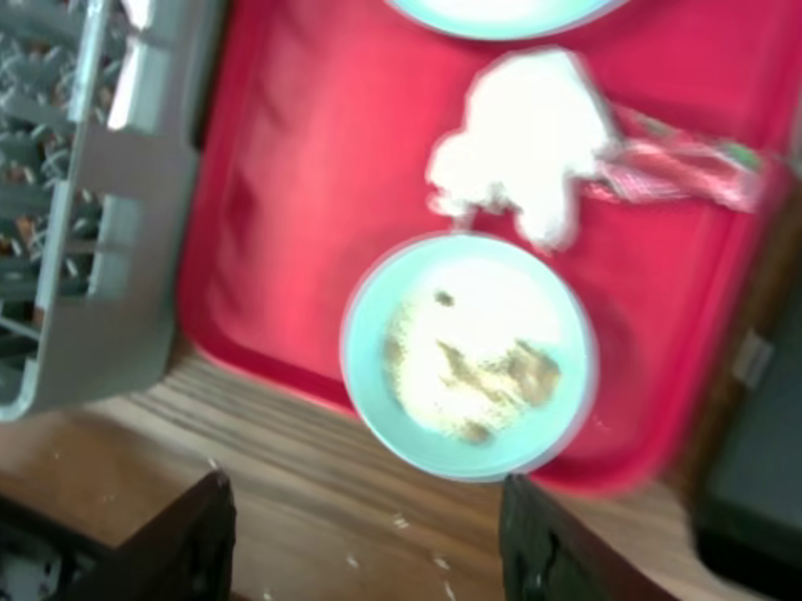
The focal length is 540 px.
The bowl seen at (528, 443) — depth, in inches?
about 11.3 inches
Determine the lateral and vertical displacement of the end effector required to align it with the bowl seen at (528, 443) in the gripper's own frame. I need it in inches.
right: 3.4 inches, down: 4.7 inches
